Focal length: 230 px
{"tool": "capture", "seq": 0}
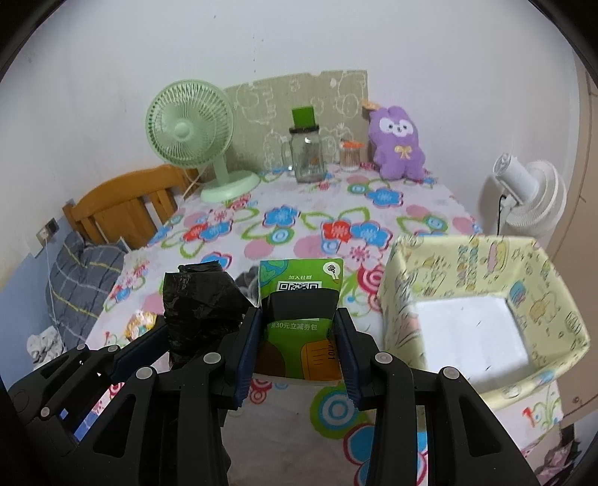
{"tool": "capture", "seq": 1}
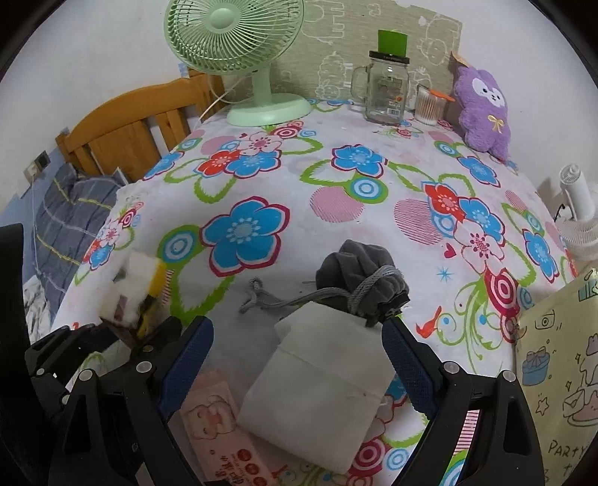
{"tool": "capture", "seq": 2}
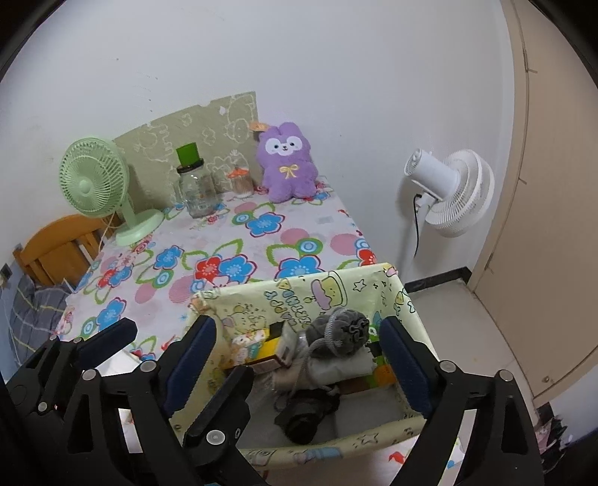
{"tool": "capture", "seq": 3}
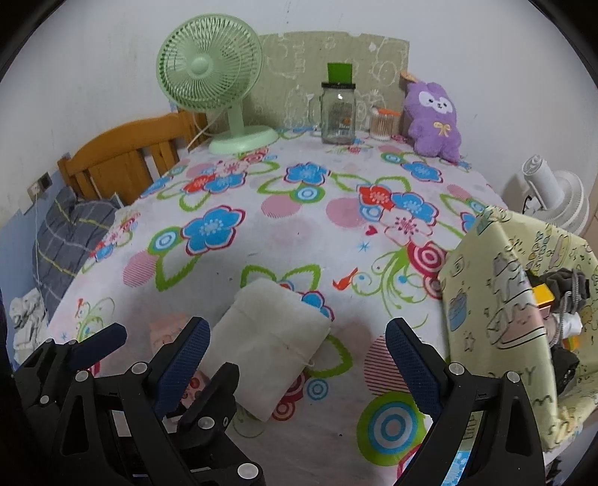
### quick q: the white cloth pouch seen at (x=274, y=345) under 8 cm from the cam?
no

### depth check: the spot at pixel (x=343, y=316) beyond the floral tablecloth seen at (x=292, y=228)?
no

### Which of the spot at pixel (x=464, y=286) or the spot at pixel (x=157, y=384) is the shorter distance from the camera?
the spot at pixel (x=157, y=384)

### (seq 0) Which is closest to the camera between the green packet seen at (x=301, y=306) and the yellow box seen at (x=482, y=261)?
the green packet

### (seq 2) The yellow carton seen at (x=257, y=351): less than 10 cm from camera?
no

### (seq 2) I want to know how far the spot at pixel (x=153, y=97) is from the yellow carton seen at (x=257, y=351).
69 cm

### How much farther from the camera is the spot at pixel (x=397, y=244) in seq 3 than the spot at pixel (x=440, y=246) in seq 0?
5 cm

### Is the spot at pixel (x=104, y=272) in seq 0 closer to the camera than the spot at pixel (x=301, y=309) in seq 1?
no

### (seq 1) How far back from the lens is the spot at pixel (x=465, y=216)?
21 cm

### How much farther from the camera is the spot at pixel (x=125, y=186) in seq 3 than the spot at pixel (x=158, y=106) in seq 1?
26 cm

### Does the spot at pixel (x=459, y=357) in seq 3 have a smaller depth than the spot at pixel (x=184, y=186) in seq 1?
yes

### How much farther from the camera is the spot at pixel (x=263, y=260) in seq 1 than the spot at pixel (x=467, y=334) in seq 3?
7 cm

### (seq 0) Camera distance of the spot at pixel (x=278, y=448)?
15 cm

